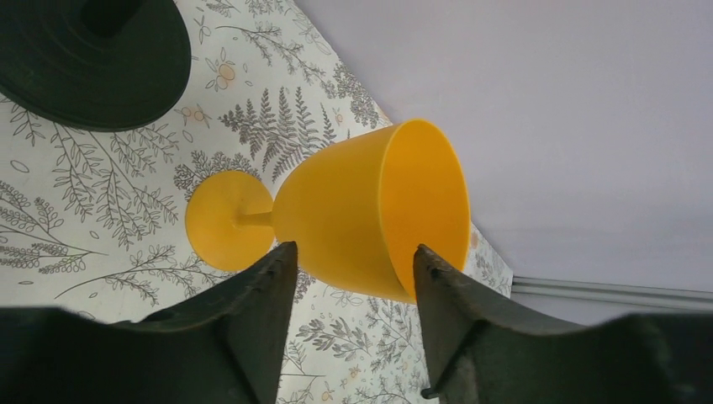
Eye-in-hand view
In camera coordinates, the surface at (535, 241) has a depth of 24.5 inches.
The Euclidean distance from the surface at (75, 56) to the surface at (302, 315) measures 9.4 inches.
The camera's distance to the surface at (632, 257) comes out to 22.3 inches.
Along the camera's viewing axis, the surface at (591, 144) is 14.9 inches out.
The surface at (414, 198) sits 8.0 inches from the camera.
The depth of the surface at (167, 156) is 9.3 inches.
